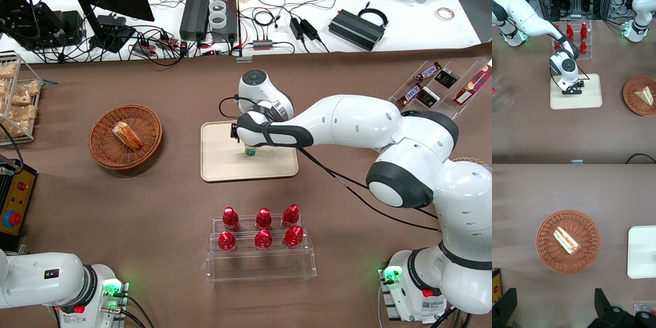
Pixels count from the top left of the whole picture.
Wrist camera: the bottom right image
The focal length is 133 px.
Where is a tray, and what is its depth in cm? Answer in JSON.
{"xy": [648, 249], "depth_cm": 63.4}
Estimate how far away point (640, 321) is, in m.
0.09
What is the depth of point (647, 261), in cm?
64.3
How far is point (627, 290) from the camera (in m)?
0.67
